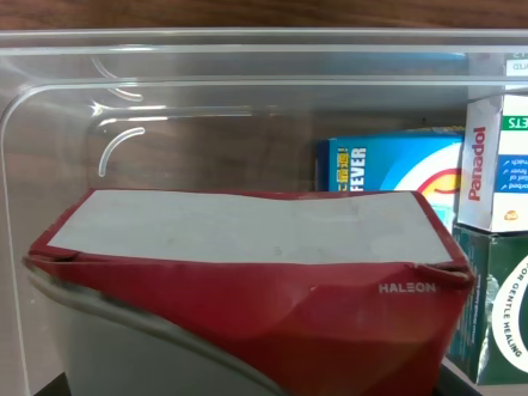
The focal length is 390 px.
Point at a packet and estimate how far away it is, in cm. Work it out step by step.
Location: (253, 309)
Opposite edges: (48, 310), (459, 310)
Span in the image = 459 - 48 = 411 px
Actual span ≈ 6.3 cm
Distance from the camera = focal length × actual span / span in the image = 390 × 6.3 / 411 = 6.0 cm
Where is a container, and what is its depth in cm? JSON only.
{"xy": [35, 115], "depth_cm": 18.3}
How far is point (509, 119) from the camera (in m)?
0.139
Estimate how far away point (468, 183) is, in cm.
15.7
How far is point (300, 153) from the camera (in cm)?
19.3
